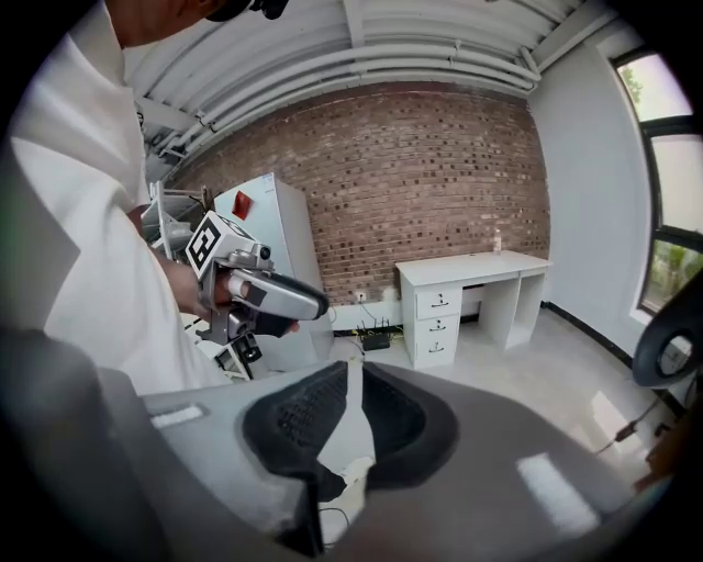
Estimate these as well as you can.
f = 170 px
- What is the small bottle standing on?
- The bottle is standing on top of the white desk.
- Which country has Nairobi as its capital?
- Kenya
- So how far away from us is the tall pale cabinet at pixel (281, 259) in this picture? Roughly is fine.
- About 1.0 m
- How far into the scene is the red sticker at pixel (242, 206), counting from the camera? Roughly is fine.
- About 0.9 m
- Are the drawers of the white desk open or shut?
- The desk's drawers are shut.
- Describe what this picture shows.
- A fisheye view from a gripper shows a person in a white top holding a handheld device with a black-and-white marker, in a room with a brick wall, a white desk, a tall pale cabinet and a window.
